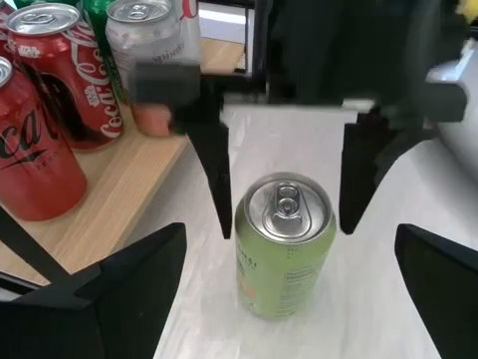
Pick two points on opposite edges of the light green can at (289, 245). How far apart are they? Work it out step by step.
Actual size: about 5.7 cm
Endpoints: (235, 245), (331, 245)
Size in pixels = 331 - 235 = 96 px
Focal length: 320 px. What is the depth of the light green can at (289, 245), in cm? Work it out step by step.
Depth = focal length * actual size / size in pixels = 320 * 5.7 / 96 = 19.0 cm
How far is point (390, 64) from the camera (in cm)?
11.1
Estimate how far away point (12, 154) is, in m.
0.222
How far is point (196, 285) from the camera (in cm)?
28.4
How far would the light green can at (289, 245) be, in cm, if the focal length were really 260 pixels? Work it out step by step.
Depth = focal length * actual size / size in pixels = 260 * 5.7 / 96 = 15.4 cm
